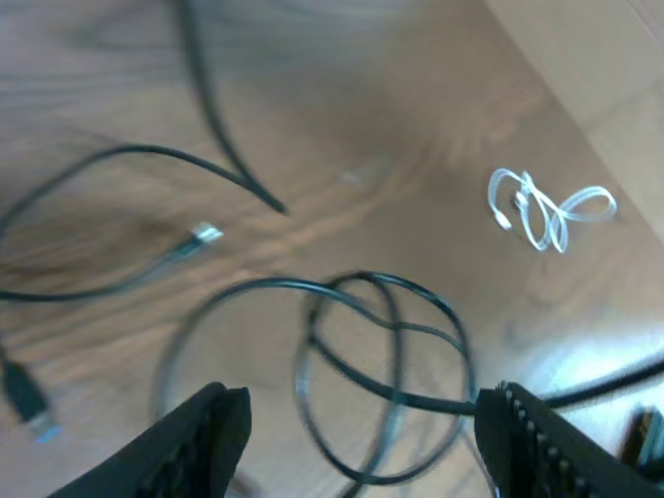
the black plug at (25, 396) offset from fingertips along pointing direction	123 millimetres
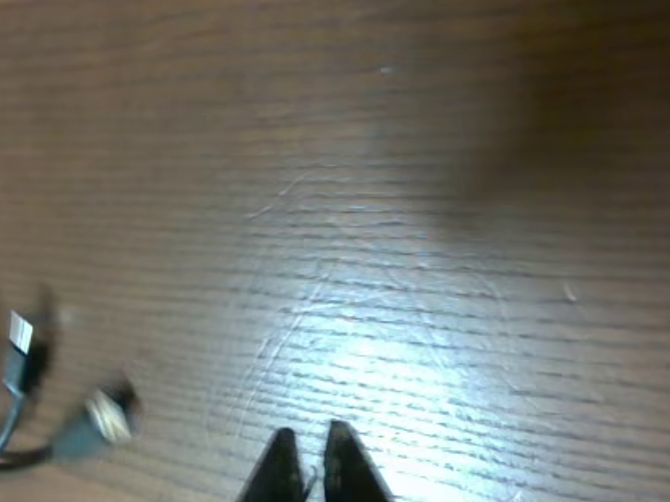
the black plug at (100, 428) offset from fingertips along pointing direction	86 millimetres
